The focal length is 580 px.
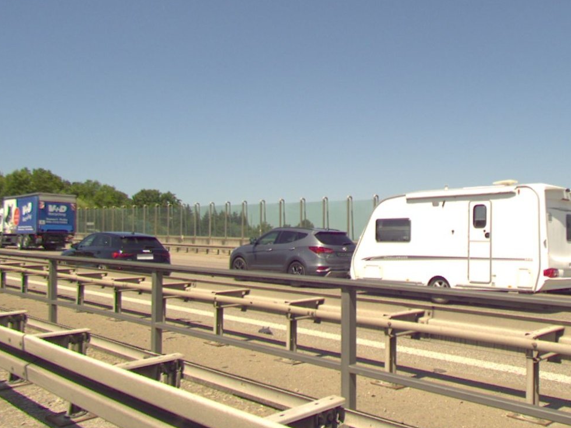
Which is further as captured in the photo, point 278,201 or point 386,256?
point 278,201

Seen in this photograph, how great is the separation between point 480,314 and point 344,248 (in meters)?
5.01

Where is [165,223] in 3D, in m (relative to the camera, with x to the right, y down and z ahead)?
(-9.20, 0.73, 47.83)

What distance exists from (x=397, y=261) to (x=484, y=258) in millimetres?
2954

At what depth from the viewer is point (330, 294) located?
14678 millimetres

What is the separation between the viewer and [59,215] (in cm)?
4270

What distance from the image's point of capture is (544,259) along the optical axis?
1044cm

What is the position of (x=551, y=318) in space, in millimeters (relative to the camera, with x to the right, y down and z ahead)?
(4905, 1893, 10160)

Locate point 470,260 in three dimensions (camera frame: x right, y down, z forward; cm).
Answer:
(386, 95, 1172)

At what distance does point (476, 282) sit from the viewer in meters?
11.6

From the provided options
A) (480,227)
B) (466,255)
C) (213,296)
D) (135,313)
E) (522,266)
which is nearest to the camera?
(213,296)

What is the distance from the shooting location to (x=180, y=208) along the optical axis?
153ft

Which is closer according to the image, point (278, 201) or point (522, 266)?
point (522, 266)

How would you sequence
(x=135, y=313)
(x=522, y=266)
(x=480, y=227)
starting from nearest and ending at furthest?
(x=135, y=313) → (x=522, y=266) → (x=480, y=227)

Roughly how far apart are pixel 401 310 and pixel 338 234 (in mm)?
4487

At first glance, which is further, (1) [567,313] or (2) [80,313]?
(1) [567,313]

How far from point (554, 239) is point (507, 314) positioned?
1.70 m

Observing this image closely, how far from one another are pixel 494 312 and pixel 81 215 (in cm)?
3729

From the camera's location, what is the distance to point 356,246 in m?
14.6

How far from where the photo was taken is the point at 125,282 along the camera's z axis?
29.8ft

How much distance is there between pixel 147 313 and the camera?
10445 mm

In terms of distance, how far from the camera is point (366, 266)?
46.7 ft

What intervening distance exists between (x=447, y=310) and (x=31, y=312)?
24.4ft
